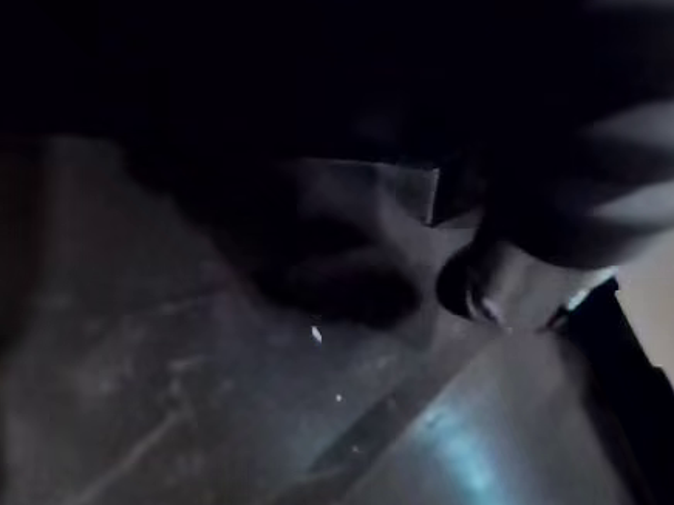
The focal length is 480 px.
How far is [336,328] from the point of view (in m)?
0.093

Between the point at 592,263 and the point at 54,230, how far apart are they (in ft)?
0.237

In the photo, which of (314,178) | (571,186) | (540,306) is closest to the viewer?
(571,186)

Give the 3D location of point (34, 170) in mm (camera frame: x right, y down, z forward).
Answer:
(-41, -11, 63)

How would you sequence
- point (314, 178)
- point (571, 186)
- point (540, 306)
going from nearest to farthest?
1. point (571, 186)
2. point (540, 306)
3. point (314, 178)

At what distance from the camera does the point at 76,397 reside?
0.194 ft

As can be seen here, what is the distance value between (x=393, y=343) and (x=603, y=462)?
12.1 centimetres

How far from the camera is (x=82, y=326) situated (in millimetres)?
62

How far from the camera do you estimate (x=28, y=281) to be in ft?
0.194

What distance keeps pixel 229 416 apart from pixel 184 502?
0.013 meters

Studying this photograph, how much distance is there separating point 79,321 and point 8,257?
0.46 inches

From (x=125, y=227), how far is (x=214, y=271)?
15 millimetres

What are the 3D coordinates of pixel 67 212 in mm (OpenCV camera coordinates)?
(-37, -6, 65)

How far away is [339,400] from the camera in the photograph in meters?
0.090

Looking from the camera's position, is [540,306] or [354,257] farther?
[354,257]

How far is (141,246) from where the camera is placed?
0.072 meters

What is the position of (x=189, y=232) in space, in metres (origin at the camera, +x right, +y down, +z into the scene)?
(-0.024, -0.003, 0.078)

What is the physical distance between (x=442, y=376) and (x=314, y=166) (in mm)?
57

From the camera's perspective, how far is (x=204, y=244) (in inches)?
3.11

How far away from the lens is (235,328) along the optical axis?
0.078 meters

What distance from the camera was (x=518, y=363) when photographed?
164 mm

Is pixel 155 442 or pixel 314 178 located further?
pixel 314 178
